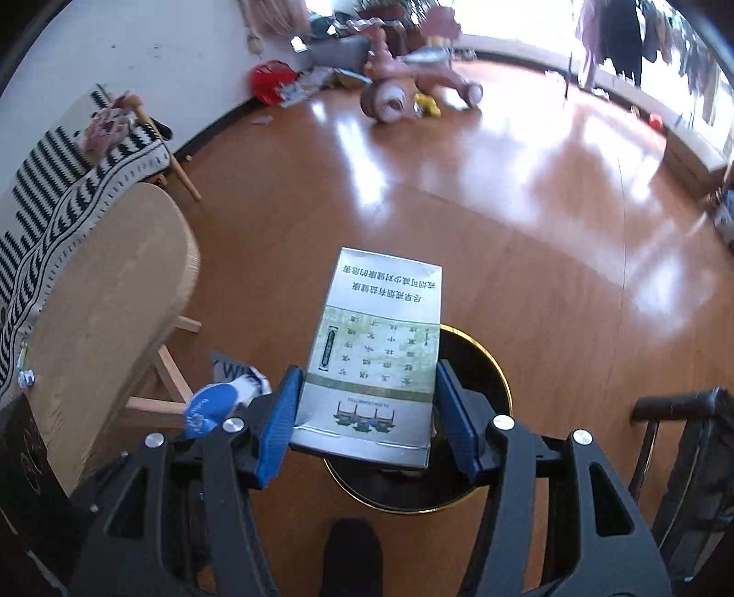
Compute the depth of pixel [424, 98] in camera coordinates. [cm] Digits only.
112.4

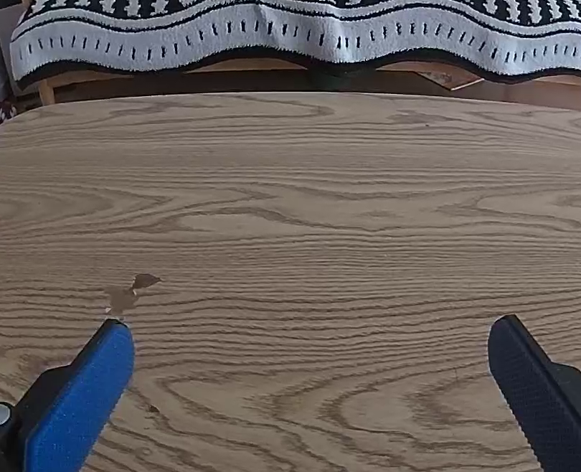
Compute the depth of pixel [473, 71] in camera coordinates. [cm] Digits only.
93.1

